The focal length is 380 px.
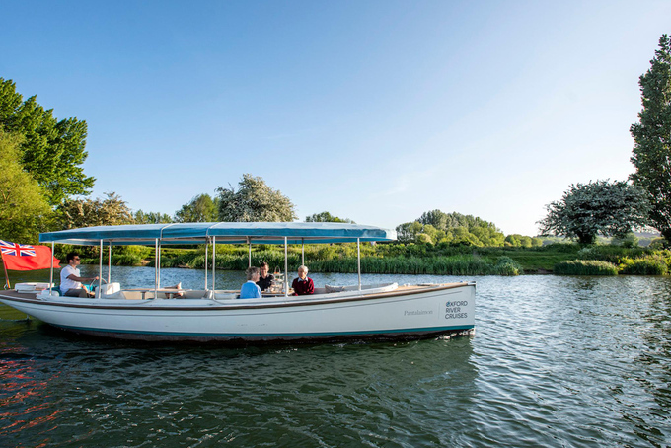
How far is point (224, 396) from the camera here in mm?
5763

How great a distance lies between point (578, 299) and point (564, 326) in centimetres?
534

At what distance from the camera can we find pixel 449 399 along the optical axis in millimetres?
5737

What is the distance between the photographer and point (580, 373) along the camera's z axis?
22.5 feet

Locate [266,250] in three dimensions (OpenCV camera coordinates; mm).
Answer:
(-5619, 2145, 31231)

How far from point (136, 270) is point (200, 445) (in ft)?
86.2

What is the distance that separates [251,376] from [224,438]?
2.07 m

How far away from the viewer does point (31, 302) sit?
9.11 metres

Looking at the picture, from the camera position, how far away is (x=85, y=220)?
3541 cm

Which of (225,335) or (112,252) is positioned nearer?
(225,335)

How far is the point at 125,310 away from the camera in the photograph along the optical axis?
8268 mm

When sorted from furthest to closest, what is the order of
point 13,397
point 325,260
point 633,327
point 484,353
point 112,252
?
point 112,252, point 325,260, point 633,327, point 484,353, point 13,397

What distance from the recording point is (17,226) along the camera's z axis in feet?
95.4

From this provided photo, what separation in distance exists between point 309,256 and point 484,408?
987 inches

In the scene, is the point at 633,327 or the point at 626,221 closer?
the point at 633,327

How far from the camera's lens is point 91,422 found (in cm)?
492

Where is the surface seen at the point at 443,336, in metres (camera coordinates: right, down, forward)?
(2.47, 2.57, 8.81)

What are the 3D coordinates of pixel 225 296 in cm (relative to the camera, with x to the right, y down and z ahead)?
(-243, 160, 844)

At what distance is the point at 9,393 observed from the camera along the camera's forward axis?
5813mm

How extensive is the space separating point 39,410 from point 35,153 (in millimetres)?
43672

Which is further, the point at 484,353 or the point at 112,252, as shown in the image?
the point at 112,252

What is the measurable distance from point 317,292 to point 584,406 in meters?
5.80

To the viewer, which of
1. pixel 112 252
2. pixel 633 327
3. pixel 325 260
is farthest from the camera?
pixel 112 252
